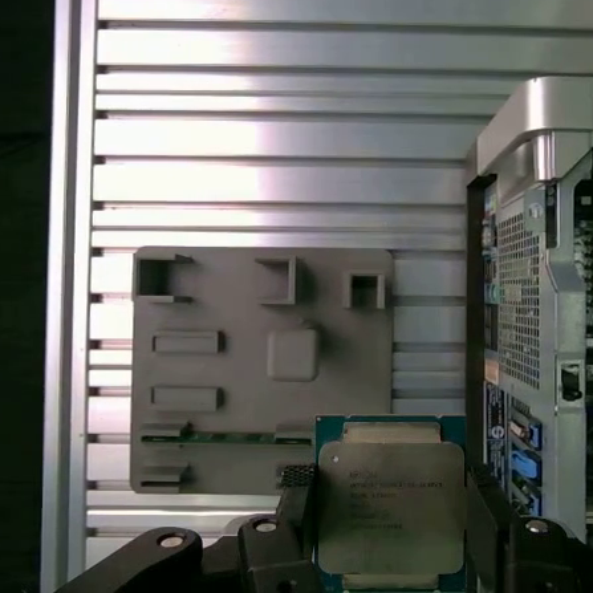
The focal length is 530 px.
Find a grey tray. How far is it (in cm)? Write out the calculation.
Location: (203, 395)
Edge pixels: (134, 369), (390, 372)
Size in the image = √((390 − 134)² + (372 − 369)²) = 256 px
Physical size ≈ 21.6 cm
Distance from the camera = focal length × physical size / size in the image = 530 × 21.6 / 256 = 44.7 cm
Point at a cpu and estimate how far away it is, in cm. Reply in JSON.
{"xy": [390, 500], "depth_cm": 15.1}
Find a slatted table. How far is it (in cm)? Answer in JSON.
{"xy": [269, 155], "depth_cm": 45.6}
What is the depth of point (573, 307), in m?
0.28
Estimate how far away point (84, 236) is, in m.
0.45
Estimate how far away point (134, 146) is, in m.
0.46
